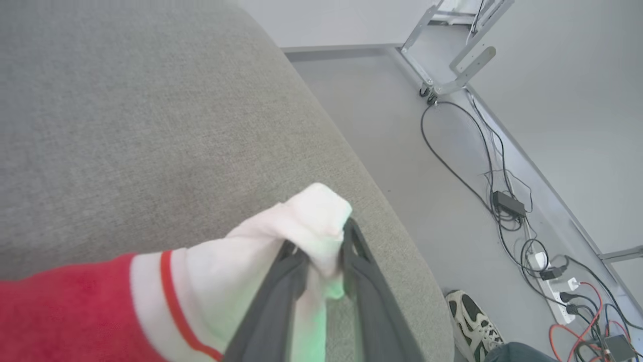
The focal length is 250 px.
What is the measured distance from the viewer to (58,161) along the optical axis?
165mm

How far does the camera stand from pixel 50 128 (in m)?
0.17

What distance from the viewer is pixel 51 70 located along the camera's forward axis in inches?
7.77

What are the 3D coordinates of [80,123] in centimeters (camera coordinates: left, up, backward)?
(18.4, 4.3, -18.2)

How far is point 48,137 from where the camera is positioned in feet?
0.56

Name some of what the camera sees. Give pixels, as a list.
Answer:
- power strip (558, 309)

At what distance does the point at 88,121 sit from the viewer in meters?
0.18

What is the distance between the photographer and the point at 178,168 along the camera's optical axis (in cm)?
19.2

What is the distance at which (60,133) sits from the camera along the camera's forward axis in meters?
0.17

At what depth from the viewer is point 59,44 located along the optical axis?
20.7cm
